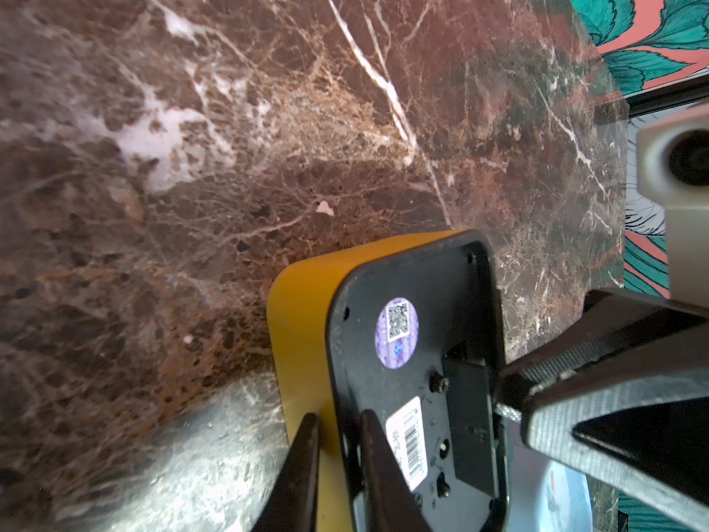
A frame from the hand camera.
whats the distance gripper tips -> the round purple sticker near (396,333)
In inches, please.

Distance is 1.4 in.

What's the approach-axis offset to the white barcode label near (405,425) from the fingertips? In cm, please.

1.0 cm in the pointing direction.

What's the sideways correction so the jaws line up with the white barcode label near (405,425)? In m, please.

Best guess: 0.025 m to the right.

